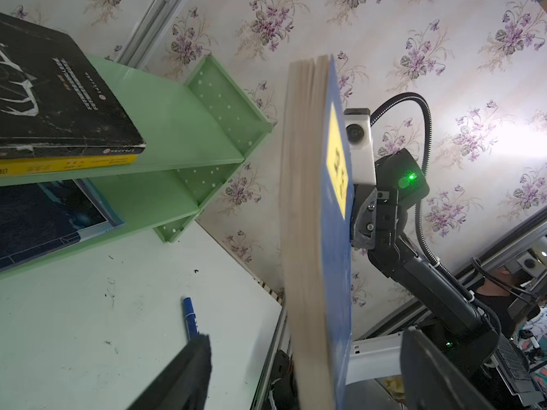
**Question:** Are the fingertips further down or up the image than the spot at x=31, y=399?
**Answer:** Up.

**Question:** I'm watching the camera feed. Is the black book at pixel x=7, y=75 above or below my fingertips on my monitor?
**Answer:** Above.

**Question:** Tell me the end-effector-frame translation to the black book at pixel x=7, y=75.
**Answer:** 0.240 metres to the left, then 0.066 metres up, then 0.179 metres forward.

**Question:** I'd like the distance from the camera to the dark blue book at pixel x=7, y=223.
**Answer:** 0.304 metres.

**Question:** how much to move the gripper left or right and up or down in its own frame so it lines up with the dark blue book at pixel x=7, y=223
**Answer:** 0.330 metres to the left, then 0.080 metres down.

